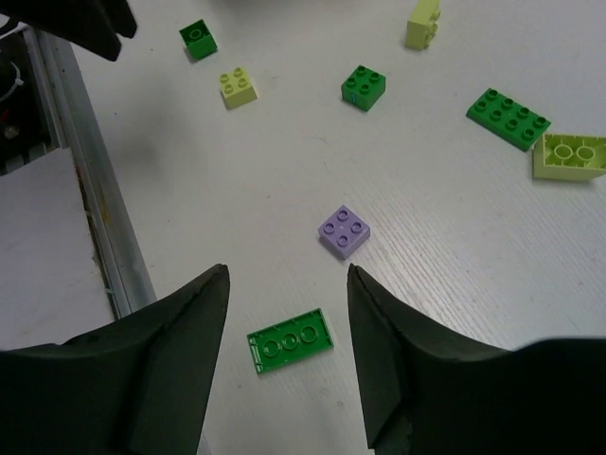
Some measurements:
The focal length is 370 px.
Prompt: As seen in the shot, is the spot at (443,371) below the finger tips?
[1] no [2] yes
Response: 2

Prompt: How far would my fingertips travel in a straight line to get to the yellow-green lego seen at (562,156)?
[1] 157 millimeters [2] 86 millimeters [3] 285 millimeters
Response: 3

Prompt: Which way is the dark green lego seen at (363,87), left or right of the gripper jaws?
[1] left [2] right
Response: 2

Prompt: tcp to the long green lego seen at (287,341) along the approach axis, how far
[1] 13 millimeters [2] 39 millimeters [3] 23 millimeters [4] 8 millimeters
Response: 2

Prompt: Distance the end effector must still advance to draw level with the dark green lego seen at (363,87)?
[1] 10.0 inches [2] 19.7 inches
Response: 1

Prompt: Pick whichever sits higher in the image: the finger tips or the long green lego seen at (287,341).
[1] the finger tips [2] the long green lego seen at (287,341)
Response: 1

